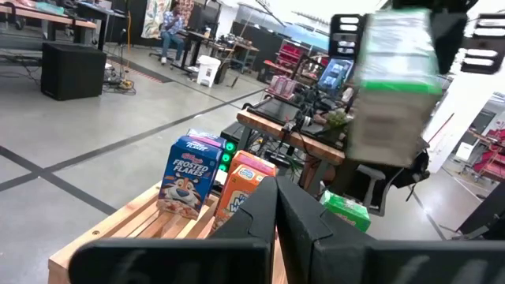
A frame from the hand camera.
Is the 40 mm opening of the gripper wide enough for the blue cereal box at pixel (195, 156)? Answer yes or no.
no
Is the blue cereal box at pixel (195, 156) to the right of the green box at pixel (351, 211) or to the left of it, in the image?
left
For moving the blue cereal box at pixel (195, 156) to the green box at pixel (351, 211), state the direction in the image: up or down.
down
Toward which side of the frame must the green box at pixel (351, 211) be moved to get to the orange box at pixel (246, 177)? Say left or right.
left
